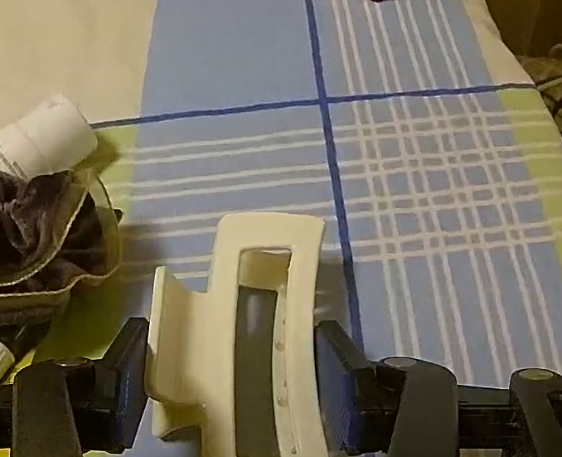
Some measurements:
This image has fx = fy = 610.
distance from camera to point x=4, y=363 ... 17.6 cm
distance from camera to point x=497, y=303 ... 19.7 cm
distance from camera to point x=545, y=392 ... 8.4 cm
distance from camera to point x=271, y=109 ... 25.0 cm
